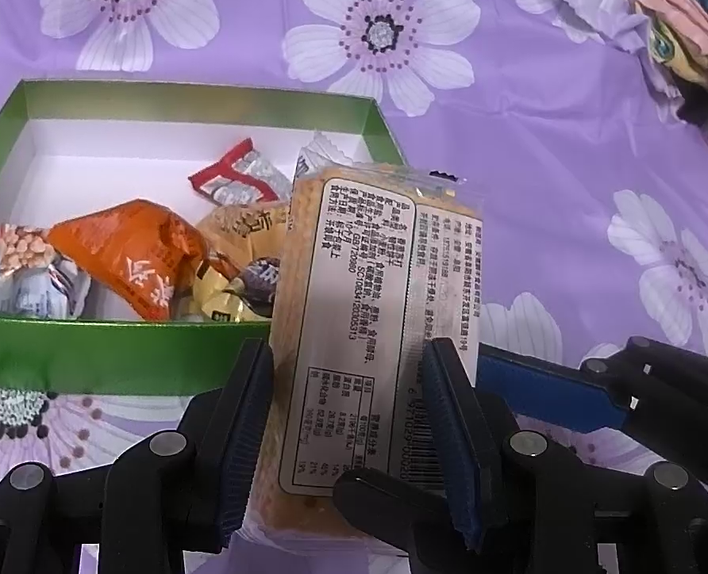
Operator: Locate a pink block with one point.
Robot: No pink block in view, so I can't say.
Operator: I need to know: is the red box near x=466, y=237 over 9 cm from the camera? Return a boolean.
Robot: I can't tell, because I don't see any red box.
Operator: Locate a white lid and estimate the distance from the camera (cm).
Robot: I don't see a white lid.
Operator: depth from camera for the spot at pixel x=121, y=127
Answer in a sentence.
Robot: It's roughly 31.7 cm from the lens.
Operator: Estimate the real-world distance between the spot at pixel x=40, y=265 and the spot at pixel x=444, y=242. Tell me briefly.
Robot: Just about 20.1 cm.
